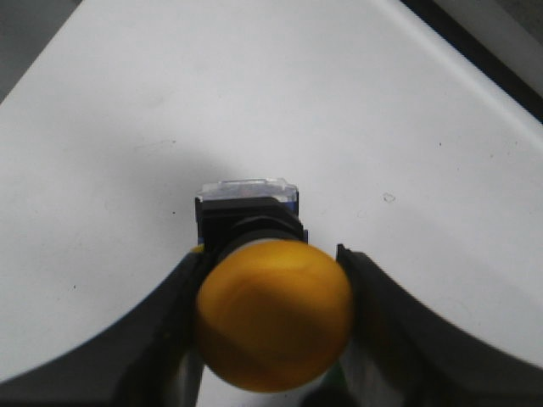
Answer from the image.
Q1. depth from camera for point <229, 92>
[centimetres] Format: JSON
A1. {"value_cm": 26.9}

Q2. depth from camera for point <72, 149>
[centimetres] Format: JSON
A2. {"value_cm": 24.9}

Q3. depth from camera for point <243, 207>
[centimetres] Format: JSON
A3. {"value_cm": 14.2}

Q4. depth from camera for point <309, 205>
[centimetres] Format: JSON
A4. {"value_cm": 28.2}

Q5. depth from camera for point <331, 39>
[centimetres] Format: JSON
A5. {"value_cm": 28.4}

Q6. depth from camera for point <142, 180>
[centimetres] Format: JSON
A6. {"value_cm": 25.8}

